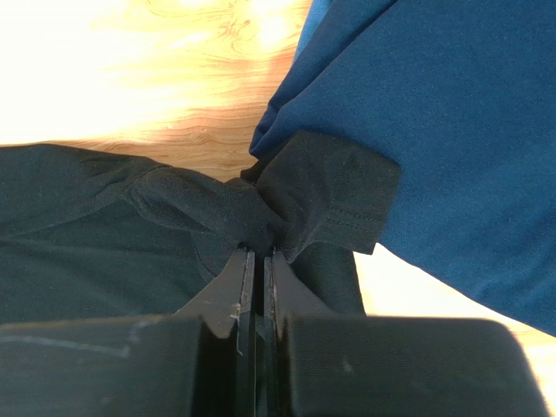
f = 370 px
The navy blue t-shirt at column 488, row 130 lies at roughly 187 mm from the camera.
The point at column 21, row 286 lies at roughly 292 mm from the camera.
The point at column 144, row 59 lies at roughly 245 mm from the camera.
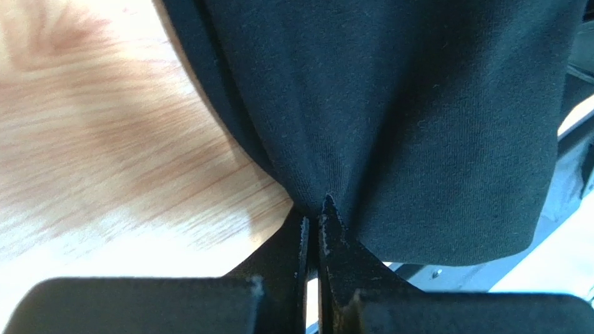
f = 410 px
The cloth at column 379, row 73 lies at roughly 135 mm from the camera.
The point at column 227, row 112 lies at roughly 114 mm from the camera.
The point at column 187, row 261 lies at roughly 138 mm from the camera.
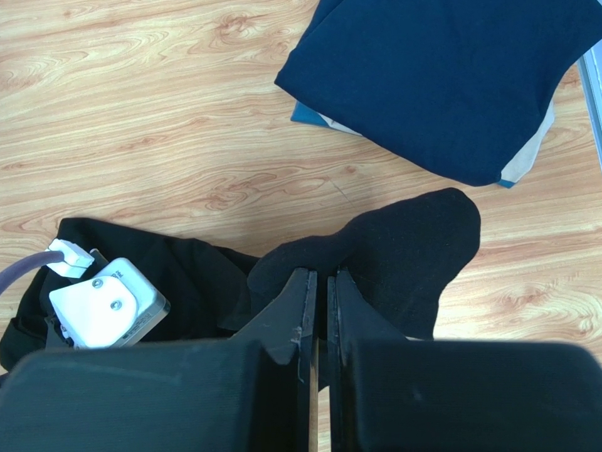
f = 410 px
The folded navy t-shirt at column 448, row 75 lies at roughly 341 mm from the camera.
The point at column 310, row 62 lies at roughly 362 mm from the camera.
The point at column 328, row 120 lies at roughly 388 mm from the camera.
